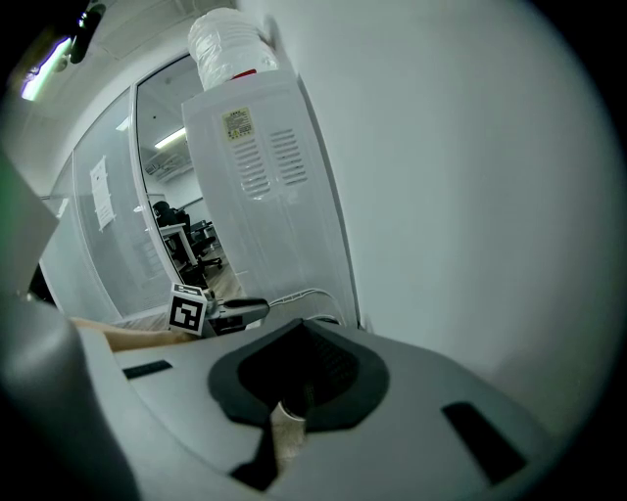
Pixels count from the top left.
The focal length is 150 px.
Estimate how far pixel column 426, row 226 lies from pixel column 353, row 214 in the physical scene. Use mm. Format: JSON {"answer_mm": 164}
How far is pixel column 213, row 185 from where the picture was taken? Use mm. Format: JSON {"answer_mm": 263}
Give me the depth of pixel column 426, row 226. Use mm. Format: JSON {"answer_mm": 120}
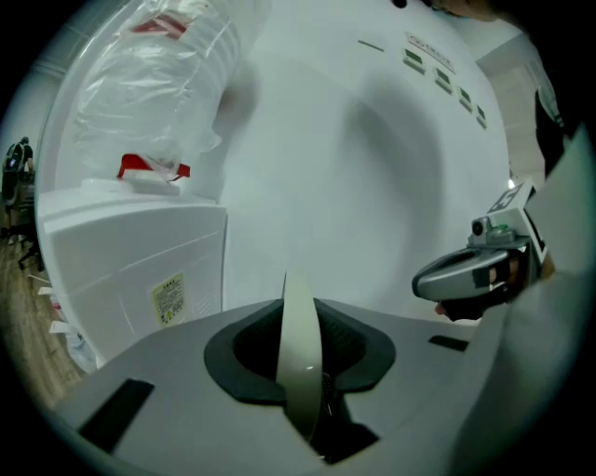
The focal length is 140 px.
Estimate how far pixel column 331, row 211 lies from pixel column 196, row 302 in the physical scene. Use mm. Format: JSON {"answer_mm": 306}
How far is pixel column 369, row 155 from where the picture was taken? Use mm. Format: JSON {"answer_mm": 251}
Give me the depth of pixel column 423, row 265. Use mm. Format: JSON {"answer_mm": 304}
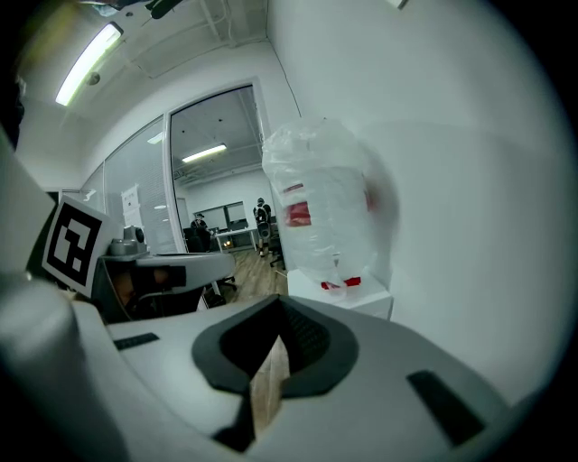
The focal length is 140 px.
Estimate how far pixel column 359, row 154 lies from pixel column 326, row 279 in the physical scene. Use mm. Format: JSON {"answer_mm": 332}
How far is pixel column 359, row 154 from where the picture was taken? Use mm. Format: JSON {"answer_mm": 296}
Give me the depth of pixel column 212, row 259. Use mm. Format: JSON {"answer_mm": 128}
